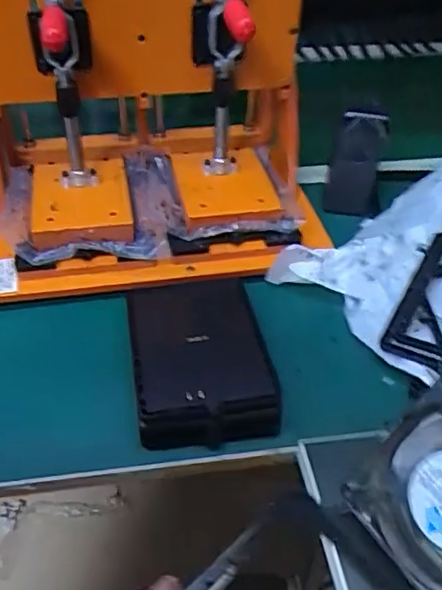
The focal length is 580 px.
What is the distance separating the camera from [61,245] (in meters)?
0.581

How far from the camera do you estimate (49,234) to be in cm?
58.0

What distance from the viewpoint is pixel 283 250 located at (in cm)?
60.9

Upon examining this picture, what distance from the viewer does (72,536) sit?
1194 mm

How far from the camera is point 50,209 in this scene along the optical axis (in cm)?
60.2

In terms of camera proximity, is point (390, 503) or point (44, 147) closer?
point (390, 503)

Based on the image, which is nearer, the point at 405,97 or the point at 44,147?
the point at 44,147

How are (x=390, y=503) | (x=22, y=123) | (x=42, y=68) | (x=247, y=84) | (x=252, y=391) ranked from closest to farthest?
(x=390, y=503), (x=252, y=391), (x=42, y=68), (x=247, y=84), (x=22, y=123)

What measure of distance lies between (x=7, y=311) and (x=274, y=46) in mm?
381

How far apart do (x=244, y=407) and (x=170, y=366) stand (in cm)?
7.5

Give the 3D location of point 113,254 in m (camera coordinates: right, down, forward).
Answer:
(-0.110, -0.041, 0.591)

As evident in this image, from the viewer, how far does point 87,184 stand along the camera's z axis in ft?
2.114

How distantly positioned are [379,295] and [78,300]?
308 mm

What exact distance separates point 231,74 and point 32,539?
3.339 ft

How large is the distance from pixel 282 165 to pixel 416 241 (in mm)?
237

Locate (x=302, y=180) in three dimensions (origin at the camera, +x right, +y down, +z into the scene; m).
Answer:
(0.112, -0.157, 0.798)

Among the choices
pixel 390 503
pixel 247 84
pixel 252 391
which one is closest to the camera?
pixel 390 503

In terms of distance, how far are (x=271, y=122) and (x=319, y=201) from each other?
13.6 centimetres

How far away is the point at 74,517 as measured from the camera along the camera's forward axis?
3.935ft

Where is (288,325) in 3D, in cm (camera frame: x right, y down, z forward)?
(6.9, 3.1, 58.7)

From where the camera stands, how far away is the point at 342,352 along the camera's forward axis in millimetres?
557

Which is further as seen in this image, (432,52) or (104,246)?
(432,52)

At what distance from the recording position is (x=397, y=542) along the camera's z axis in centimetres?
38.0
